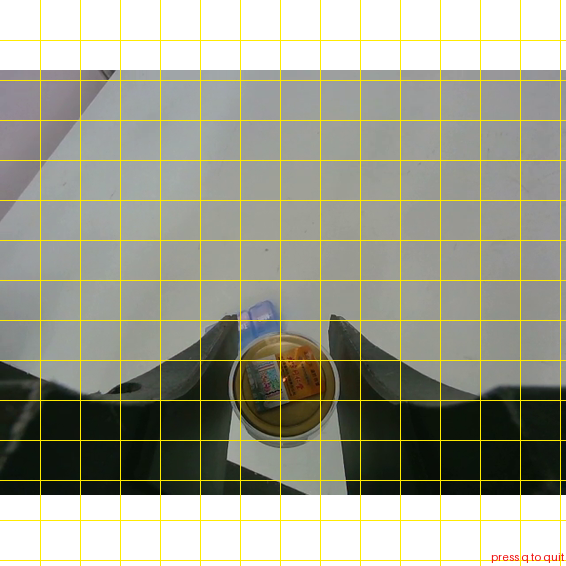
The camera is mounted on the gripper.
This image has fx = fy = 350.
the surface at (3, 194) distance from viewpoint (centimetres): 71.3
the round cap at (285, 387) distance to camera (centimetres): 11.4
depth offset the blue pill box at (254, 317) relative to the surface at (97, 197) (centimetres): -22.3
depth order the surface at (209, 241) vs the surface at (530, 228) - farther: surface at (209, 241)
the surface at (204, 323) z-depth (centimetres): 43.0
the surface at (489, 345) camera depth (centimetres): 33.0
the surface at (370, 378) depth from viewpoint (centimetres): 8.2
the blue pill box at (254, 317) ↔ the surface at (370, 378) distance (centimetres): 31.5
